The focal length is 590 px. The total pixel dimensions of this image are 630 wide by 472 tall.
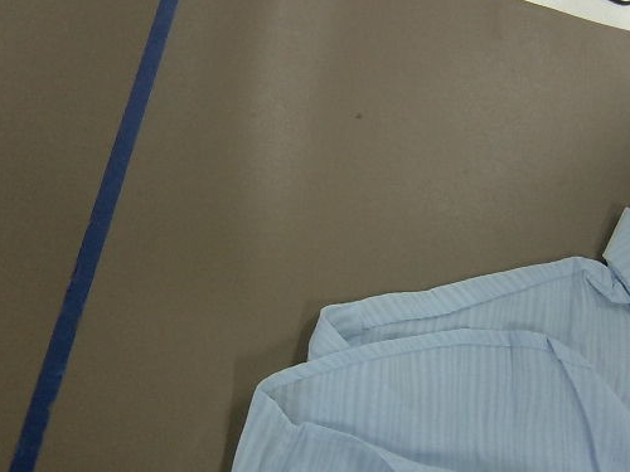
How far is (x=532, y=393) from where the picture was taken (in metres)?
0.31

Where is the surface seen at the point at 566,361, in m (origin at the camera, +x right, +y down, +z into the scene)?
(0.138, 0.069, 0.317)

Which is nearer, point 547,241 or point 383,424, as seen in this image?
point 383,424

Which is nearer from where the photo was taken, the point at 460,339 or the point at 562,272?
the point at 460,339

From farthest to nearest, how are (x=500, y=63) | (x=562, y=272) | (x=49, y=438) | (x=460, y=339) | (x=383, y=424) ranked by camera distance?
(x=500, y=63) → (x=562, y=272) → (x=460, y=339) → (x=383, y=424) → (x=49, y=438)

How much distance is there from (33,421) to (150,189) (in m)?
0.12

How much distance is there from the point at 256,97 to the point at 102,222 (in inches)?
4.20

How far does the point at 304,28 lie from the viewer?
13.68 inches

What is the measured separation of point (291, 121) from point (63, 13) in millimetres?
136

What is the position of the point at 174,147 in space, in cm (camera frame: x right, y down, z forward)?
(-7.4, -4.7, 31.2)

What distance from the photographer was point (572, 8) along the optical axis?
529 mm

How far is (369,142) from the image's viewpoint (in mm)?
335

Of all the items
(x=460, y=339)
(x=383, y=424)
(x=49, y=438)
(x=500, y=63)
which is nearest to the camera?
(x=49, y=438)

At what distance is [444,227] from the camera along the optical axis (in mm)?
328

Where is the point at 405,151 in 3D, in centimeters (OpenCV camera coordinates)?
(5.2, -4.9, 33.7)

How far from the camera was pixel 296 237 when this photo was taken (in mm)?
311

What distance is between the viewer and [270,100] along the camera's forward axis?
33.1 centimetres

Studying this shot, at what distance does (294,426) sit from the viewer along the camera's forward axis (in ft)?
0.93

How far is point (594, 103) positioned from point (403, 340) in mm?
205

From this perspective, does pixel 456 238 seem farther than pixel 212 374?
Yes

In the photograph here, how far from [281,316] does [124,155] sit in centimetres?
11.6

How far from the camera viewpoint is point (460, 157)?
1.123ft

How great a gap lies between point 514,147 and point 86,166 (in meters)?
0.24
